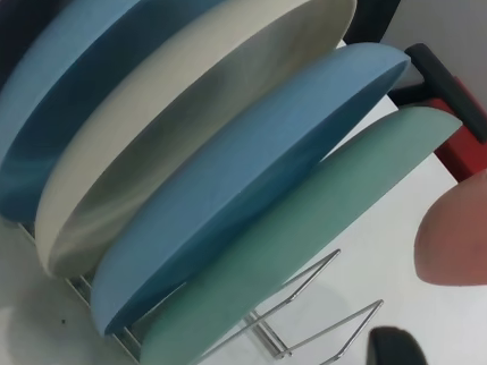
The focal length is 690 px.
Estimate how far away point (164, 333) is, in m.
0.31
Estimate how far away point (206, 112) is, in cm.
41.0
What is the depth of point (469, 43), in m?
1.85
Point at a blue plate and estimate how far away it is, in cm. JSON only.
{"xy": [267, 151], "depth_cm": 26.5}
